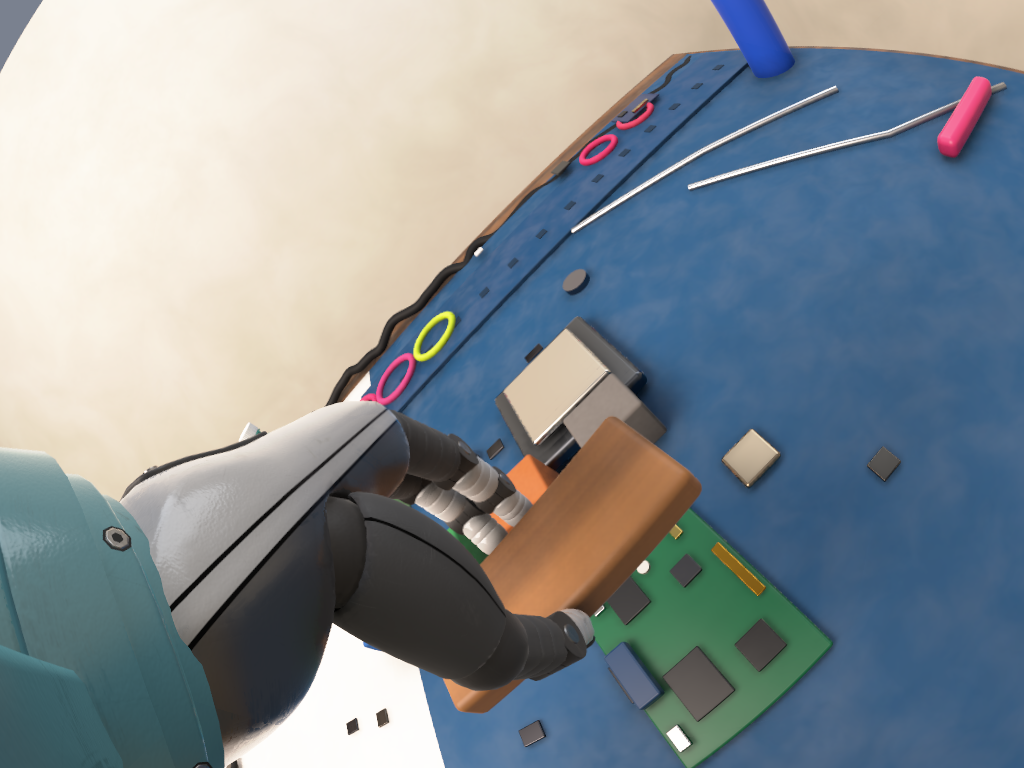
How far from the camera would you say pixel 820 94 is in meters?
0.43

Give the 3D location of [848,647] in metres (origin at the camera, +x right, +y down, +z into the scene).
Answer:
(0.197, 0.154, 0.194)

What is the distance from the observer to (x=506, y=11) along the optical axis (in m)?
1.18

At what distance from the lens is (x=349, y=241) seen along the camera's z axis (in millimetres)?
1423

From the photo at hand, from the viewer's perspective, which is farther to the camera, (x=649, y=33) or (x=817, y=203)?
(x=649, y=33)

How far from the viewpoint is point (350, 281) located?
1491mm

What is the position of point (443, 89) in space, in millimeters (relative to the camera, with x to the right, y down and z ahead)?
(-215, -925, 1264)

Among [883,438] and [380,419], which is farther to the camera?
[883,438]

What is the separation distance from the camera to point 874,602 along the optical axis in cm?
19.7

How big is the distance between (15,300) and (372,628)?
6.815 ft

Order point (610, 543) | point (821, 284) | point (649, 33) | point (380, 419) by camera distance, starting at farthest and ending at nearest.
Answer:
1. point (649, 33)
2. point (821, 284)
3. point (610, 543)
4. point (380, 419)

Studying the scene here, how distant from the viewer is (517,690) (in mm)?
328

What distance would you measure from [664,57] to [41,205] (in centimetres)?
229.3

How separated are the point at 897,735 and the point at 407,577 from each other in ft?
0.94

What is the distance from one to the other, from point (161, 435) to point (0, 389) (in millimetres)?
849

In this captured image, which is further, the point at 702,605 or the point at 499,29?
the point at 499,29

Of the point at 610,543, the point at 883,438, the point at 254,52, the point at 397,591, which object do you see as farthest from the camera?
the point at 254,52

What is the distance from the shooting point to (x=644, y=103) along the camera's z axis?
714 millimetres

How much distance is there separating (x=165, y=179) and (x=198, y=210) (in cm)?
16.2

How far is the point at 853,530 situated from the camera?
230 mm

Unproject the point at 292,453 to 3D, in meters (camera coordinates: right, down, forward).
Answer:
(-0.042, 0.013, 0.082)

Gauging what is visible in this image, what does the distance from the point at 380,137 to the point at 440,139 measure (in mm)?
192

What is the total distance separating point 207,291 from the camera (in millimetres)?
1329
